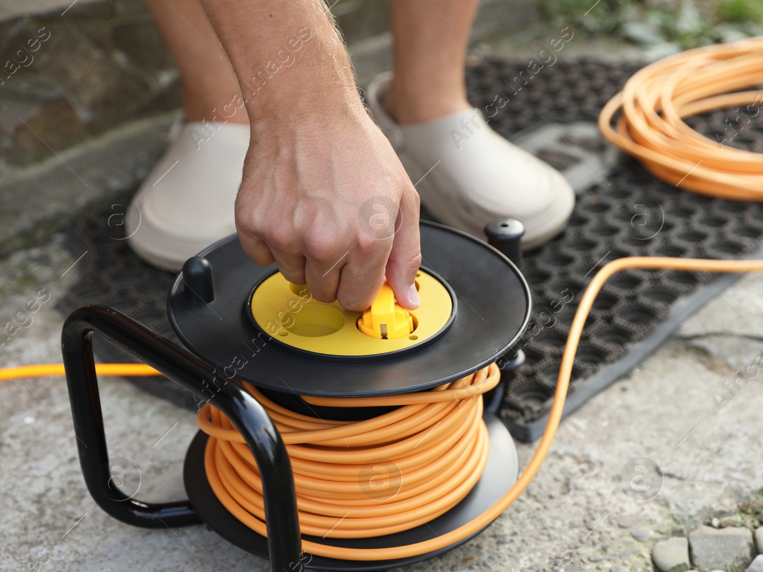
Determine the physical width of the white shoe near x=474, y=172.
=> Measured across, the white shoe near x=474, y=172 comes to 9.3 cm.
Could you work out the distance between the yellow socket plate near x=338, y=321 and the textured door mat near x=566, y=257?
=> The distance separating the yellow socket plate near x=338, y=321 and the textured door mat near x=566, y=257 is roughly 39.4 cm.
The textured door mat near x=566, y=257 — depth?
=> The depth of the textured door mat near x=566, y=257 is 106.7 cm.
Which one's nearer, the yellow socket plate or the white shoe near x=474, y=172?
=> The nearer to the camera, of the yellow socket plate and the white shoe near x=474, y=172, is the yellow socket plate.
